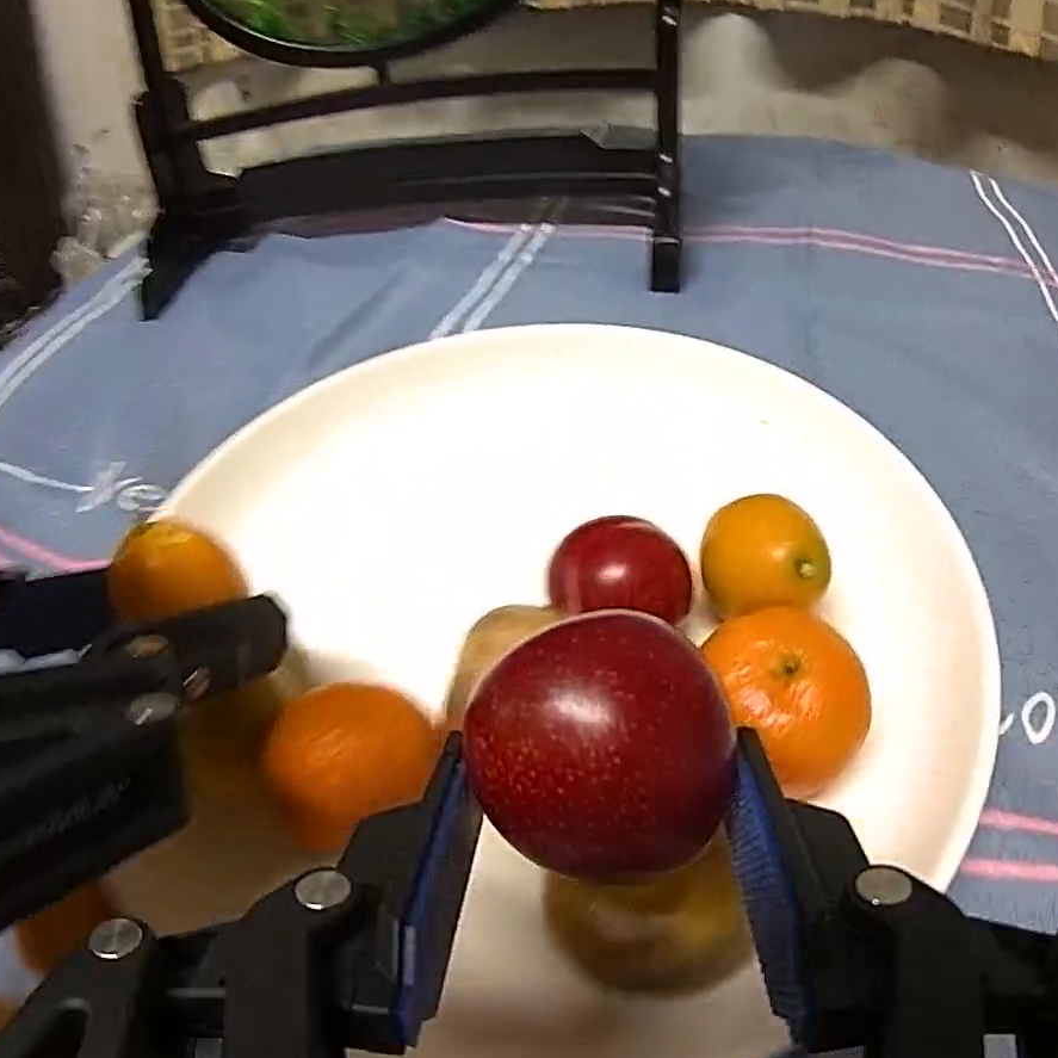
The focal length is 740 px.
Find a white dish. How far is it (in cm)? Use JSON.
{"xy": [408, 499], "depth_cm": 24.9}
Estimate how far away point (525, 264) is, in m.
0.389
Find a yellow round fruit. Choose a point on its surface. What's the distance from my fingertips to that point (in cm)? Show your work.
Where the fingertips would meet: pixel (613, 766), depth ≈ 12.9 cm
Yellow round fruit: pixel (766, 552), depth ≈ 18.1 cm
Ahead = object depth − fingertip depth = 18.1 − 12.9 = 5.2 cm
Right of the fingertips ≈ 3.9 cm
Down from the fingertips ≈ -3.9 cm
Distance = √(ahead² + right² + down²) = √(5.2² + 3.9² + (-3.9)²) = 7.6 cm
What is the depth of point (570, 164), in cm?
38.6
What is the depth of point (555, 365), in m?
0.265
